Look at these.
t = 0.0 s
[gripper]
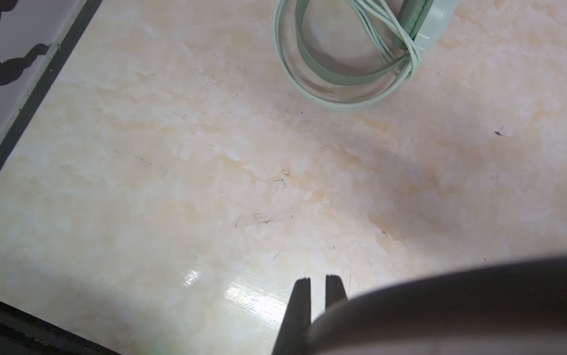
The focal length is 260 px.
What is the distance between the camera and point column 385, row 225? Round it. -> 32 centimetres, roughly.
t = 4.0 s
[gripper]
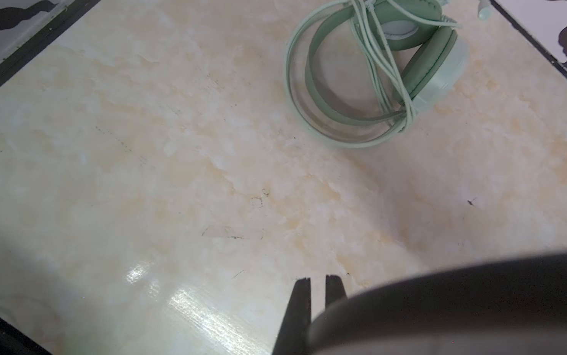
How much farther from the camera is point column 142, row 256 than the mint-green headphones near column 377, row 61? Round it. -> Approximately 4 centimetres.
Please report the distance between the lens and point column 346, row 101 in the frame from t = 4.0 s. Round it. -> The camera is 34 centimetres from point column 346, row 101 in the frame from t = 4.0 s.
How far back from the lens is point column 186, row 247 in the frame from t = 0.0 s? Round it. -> 32 centimetres from the camera.
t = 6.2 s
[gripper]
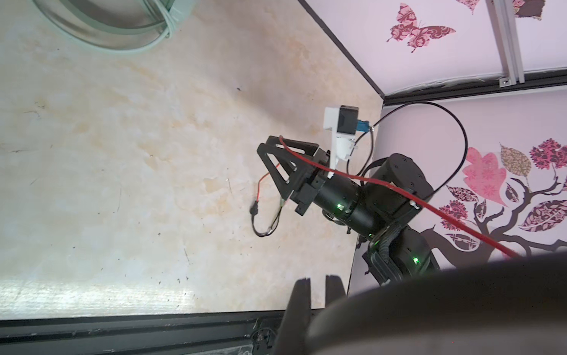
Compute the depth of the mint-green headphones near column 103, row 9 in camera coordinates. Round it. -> Roughly 39 centimetres from the viewpoint.
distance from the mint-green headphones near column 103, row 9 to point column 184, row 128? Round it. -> That's roughly 20 centimetres.
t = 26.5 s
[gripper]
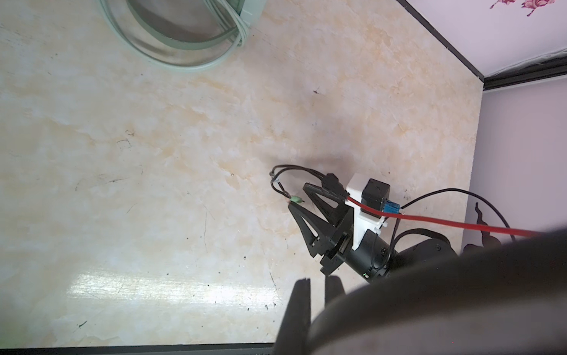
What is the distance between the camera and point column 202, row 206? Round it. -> Its depth is about 40 centimetres.
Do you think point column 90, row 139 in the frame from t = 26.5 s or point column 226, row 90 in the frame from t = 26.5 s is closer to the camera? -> Point column 90, row 139 in the frame from t = 26.5 s.
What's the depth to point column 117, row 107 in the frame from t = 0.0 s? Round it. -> It's 33 centimetres away.
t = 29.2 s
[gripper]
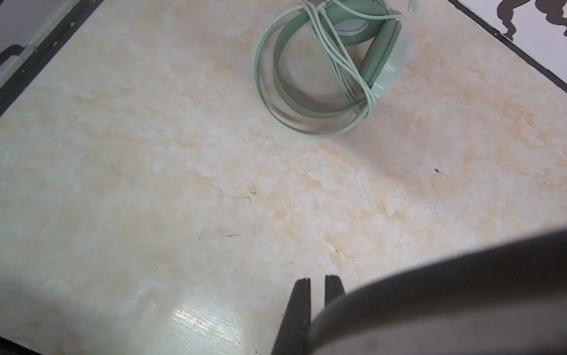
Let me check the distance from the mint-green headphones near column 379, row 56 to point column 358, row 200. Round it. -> ~19 centimetres
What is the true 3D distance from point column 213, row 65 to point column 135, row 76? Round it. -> ~10 centimetres
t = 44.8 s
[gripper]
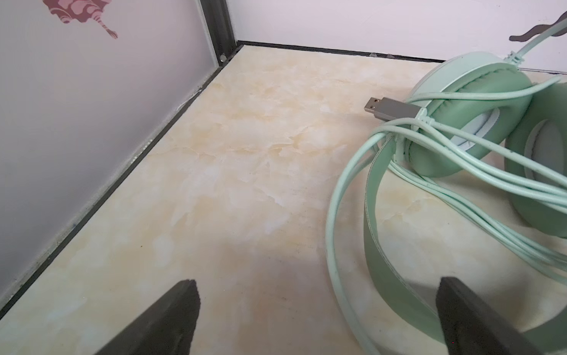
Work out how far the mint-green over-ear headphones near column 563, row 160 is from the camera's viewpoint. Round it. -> 14 centimetres from the camera.
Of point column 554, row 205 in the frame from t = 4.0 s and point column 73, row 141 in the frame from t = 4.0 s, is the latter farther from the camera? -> no
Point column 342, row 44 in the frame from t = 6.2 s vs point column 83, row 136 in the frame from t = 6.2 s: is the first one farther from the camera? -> yes
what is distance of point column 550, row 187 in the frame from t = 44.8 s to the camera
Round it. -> Estimated at 12 centimetres.
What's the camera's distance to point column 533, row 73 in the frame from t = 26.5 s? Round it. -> Depth: 64 centimetres.
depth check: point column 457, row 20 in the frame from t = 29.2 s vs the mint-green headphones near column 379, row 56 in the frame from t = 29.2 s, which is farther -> point column 457, row 20 in the frame from t = 29.2 s
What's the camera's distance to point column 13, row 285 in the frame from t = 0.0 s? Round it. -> Estimated at 33 centimetres.
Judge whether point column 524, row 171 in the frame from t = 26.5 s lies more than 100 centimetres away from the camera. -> no
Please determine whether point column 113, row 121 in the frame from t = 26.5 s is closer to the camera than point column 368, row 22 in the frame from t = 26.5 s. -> yes
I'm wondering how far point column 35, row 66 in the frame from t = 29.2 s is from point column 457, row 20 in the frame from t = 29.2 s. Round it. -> Close to 65 centimetres.
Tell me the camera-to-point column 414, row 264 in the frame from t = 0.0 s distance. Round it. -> 32 centimetres or so.
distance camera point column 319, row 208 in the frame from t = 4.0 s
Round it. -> Close to 33 centimetres.
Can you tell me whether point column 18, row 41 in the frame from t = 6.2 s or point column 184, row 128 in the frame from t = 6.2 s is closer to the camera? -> The closer one is point column 18, row 41 in the frame from t = 6.2 s.
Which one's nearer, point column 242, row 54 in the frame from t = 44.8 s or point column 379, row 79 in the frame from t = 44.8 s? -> point column 379, row 79 in the frame from t = 44.8 s
